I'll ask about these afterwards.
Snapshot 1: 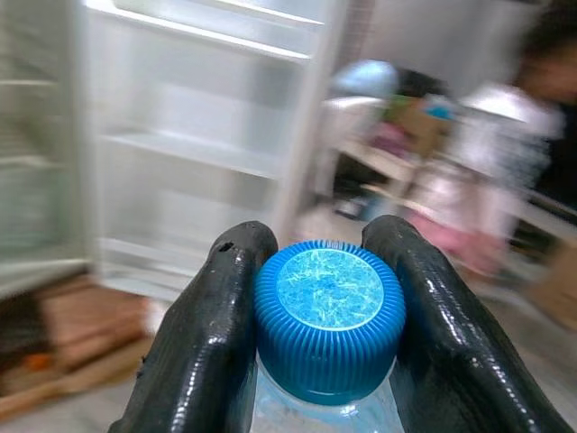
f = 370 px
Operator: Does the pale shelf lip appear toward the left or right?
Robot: left
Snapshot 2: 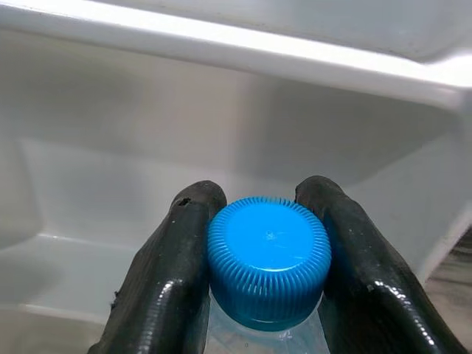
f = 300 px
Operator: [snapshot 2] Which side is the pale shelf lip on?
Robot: right
